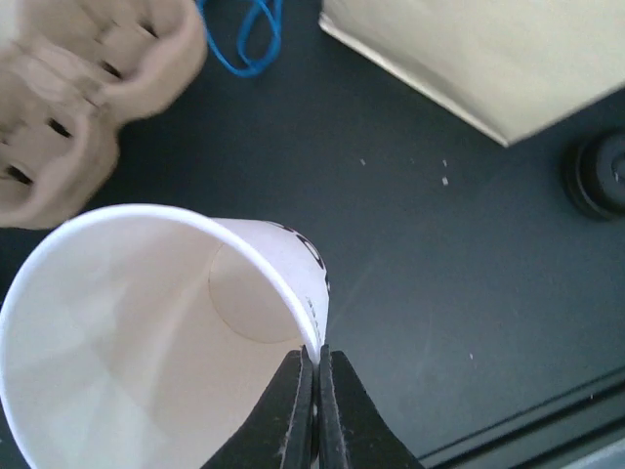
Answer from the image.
The spot at (306,210) — depth?
Around 13.6 in
How far does the lidless cream-white paper cup at (127,342) lie from the point of view of this shot?
Around 5.3 in
What's the distance to the brown cardboard cup carrier at (78,88) from the camera position?
Around 10.1 in
